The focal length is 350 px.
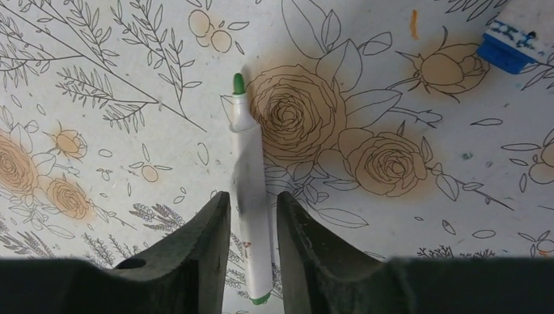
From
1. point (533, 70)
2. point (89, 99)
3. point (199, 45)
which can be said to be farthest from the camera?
point (89, 99)

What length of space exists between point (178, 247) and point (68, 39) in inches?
4.55

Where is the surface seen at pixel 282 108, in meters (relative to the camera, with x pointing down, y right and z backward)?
(-0.019, 0.002, -0.134)

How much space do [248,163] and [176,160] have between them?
0.131 ft

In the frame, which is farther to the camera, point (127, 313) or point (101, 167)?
point (101, 167)

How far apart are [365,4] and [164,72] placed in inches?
3.16

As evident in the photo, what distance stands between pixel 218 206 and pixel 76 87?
3.74 inches

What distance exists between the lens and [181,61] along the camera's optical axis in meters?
0.136

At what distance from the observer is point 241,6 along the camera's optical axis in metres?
0.121

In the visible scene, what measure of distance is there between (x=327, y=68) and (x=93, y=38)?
0.098 m

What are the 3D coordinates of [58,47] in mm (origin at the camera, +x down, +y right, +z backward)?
(-49, -97, -148)

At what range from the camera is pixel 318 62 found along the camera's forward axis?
0.404 ft

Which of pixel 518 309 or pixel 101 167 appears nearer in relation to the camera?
pixel 518 309

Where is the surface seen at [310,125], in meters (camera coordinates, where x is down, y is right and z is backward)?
(-0.012, 0.013, -0.134)

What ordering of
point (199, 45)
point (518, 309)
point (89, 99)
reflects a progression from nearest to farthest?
1. point (518, 309)
2. point (199, 45)
3. point (89, 99)

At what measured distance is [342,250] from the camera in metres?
0.084

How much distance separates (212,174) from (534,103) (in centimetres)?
12.0

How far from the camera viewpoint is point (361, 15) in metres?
0.113

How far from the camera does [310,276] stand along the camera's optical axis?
0.210ft

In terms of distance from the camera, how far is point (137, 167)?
0.167m

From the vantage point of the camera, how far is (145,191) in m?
0.172

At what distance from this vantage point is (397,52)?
0.115 m

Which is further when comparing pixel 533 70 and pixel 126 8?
pixel 126 8
